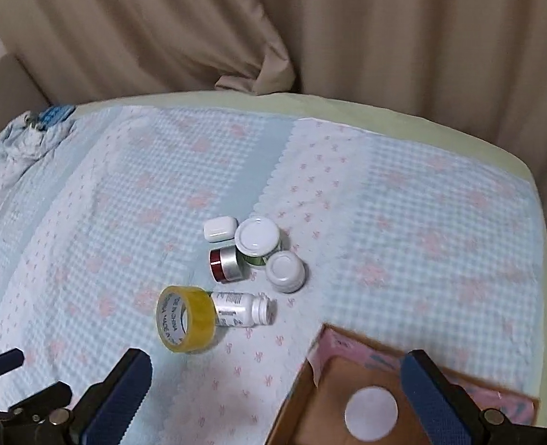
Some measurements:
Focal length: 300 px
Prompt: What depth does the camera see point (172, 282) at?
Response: 47 centimeters.

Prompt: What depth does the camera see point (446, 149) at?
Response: 54 centimeters.

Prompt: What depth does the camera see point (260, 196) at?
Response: 54 centimeters.

